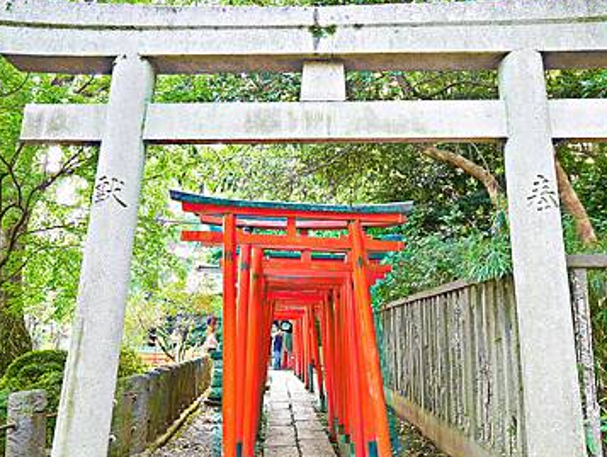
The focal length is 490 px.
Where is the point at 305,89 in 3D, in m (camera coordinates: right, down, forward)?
(0.02, -0.95, 3.46)

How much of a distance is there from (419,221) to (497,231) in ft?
10.8

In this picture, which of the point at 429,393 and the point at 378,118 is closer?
the point at 378,118

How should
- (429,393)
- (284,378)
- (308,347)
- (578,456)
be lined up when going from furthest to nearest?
(284,378) > (308,347) > (429,393) > (578,456)

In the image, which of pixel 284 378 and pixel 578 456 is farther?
pixel 284 378

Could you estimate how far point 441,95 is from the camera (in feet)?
23.4

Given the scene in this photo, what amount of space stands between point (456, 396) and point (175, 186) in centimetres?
668

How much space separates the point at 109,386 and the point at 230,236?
6.60ft

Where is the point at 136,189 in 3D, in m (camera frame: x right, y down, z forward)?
(-1.08, -0.25, 3.29)

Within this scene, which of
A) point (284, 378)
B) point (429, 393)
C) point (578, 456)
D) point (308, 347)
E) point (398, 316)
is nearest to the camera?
point (578, 456)

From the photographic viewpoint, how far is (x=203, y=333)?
1751cm

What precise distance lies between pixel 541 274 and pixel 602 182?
255 inches

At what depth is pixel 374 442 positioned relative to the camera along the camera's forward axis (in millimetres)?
4183

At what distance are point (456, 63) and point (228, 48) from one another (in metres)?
1.58

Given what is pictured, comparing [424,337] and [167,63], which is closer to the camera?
[167,63]

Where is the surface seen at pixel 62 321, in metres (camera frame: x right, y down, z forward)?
(-4.19, 1.65, 8.68)

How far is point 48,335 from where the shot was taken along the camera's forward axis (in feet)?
76.4

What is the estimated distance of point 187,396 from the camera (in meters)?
9.72

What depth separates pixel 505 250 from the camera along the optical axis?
462 centimetres

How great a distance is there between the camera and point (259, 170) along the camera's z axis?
30.8ft

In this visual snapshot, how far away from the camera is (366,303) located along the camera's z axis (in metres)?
4.48

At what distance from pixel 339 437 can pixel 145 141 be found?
4868 mm

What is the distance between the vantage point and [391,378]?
31.1ft
